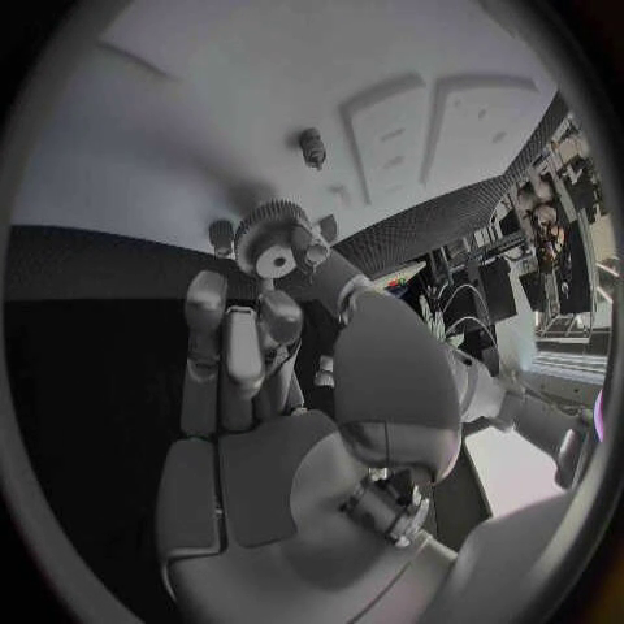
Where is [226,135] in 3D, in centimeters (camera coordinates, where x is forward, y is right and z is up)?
(7.0, -4.3, 7.6)

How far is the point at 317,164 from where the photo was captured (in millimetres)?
87

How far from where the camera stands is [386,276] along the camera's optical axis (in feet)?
4.019

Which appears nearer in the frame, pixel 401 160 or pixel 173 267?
pixel 401 160

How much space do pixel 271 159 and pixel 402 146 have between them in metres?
0.096

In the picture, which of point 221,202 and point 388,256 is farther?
point 388,256

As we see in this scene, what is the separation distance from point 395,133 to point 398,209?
130 millimetres

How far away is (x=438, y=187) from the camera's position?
16.2 cm

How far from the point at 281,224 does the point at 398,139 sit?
0.098 m

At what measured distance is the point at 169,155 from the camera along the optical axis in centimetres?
6.3

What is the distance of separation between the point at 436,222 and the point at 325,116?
31.4 centimetres

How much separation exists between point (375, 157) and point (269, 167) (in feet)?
0.253

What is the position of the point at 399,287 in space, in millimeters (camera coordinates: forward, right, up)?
(1624, 932, 194)

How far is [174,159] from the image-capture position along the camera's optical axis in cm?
6.7

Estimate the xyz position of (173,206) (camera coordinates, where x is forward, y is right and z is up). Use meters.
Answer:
(0.095, -0.095, 0.061)

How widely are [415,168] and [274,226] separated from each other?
136 mm

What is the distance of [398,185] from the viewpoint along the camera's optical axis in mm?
145

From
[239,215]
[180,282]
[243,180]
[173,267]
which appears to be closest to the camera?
[243,180]

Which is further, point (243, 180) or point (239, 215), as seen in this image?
point (239, 215)

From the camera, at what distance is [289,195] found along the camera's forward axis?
0.437 ft

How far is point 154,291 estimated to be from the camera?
193mm

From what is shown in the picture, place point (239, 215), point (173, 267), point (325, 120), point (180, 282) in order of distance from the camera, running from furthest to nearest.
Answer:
point (180, 282)
point (173, 267)
point (239, 215)
point (325, 120)

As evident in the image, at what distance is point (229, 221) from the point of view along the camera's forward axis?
136 mm
